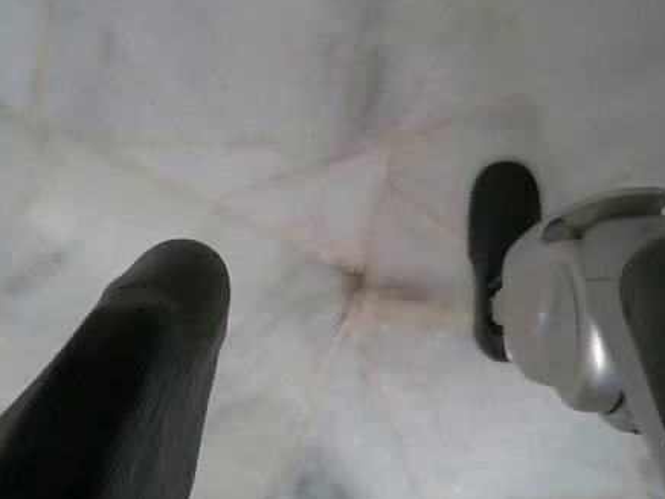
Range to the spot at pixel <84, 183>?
641 millimeters
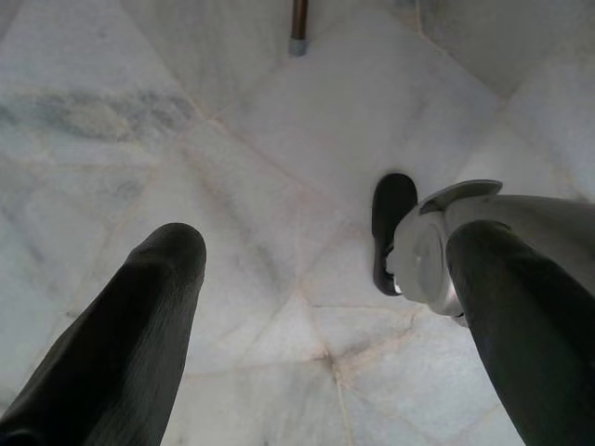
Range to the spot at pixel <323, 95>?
568 millimeters
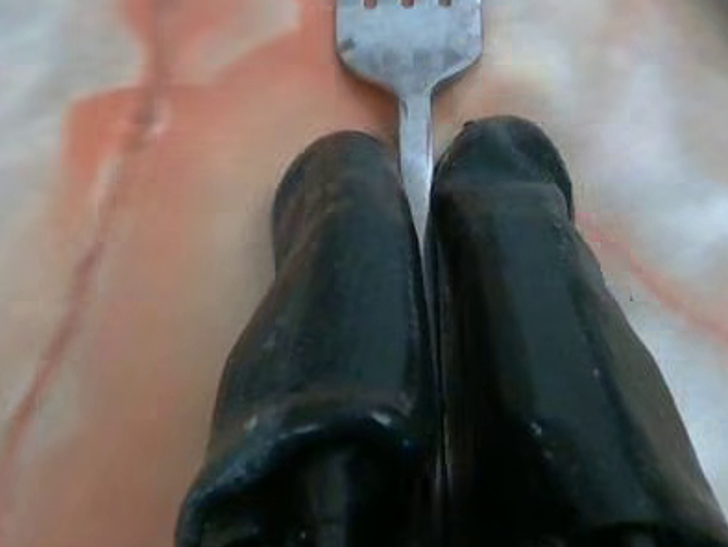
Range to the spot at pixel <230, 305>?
96 millimeters
